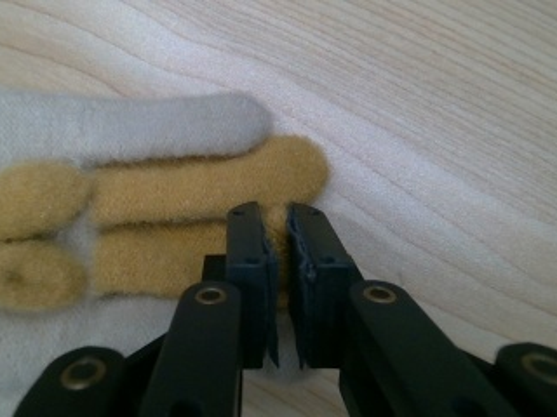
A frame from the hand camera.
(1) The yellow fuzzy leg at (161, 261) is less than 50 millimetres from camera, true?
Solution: no
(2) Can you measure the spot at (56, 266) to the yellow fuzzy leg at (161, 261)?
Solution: 24 millimetres
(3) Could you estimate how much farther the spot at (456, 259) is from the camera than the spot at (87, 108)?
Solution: 26 millimetres
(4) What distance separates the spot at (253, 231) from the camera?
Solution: 80 millimetres
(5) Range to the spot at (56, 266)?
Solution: 81 millimetres
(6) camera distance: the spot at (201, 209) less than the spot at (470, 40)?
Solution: yes
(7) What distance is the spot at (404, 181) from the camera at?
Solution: 121 millimetres
